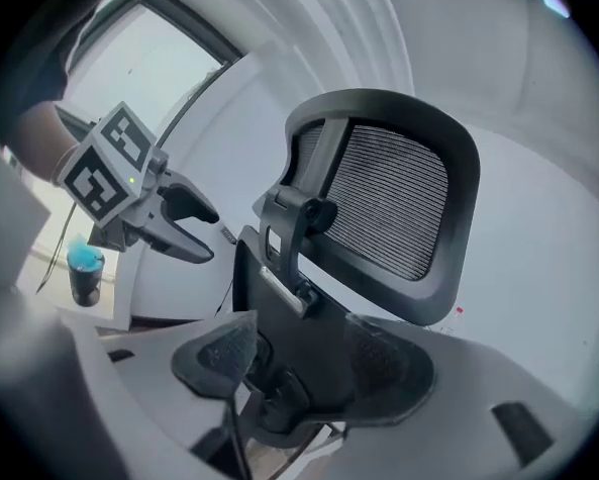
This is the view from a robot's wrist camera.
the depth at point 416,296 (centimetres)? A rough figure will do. 11 cm.
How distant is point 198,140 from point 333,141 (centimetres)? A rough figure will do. 69 cm.
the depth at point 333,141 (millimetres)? 141 mm.
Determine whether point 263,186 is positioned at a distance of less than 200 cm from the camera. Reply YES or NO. YES.
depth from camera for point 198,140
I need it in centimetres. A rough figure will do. 52 cm.
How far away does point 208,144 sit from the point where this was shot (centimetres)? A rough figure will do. 56 cm.
